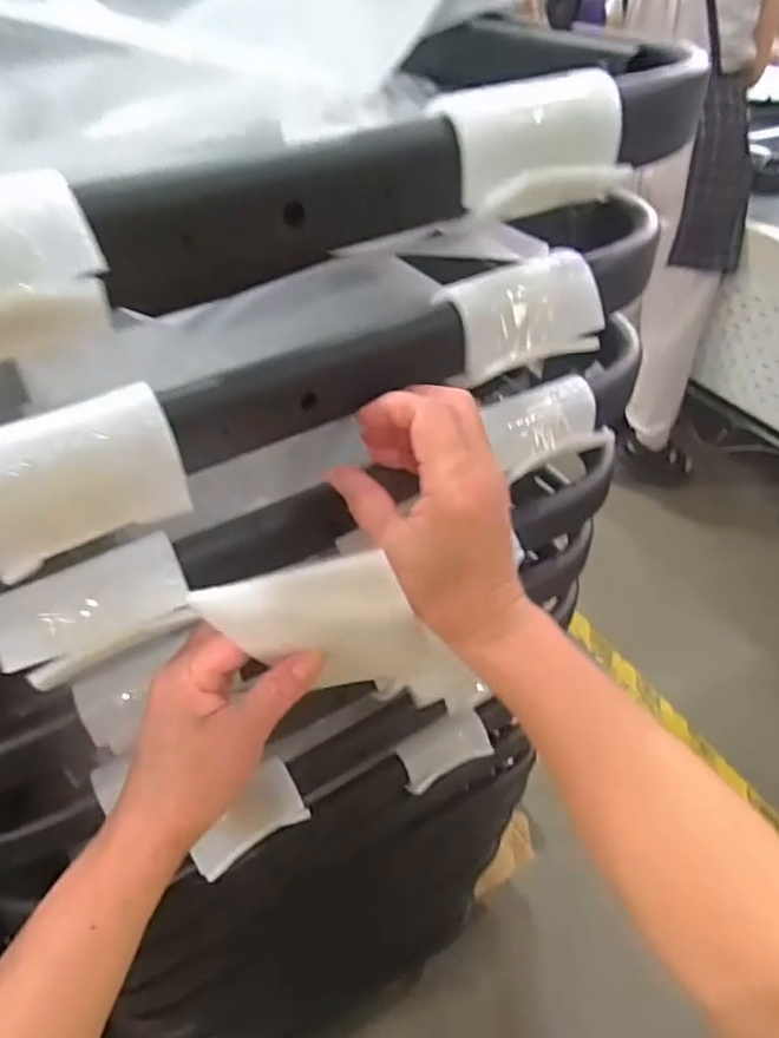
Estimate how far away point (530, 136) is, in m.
0.264
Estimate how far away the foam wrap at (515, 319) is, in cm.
33.7
